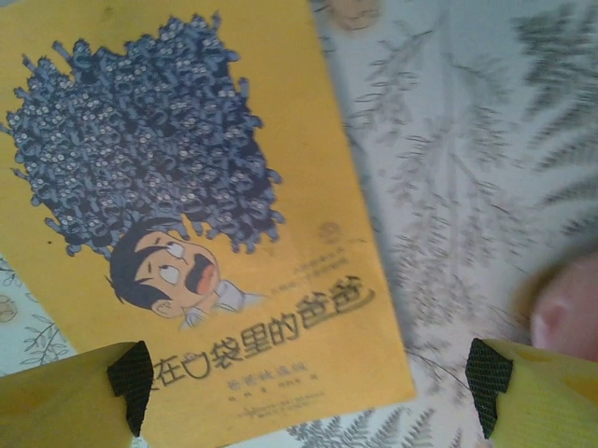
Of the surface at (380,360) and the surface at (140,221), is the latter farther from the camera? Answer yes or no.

No

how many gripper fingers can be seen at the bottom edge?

two

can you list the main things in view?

yellow book, leaf-print cloth, two gripper fingers, blurry pink object

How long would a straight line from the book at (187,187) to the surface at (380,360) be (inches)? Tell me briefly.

About 4.7 in.

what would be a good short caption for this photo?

illustrated chinese book on leafy cloth

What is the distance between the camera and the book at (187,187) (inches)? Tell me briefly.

5.6 in.

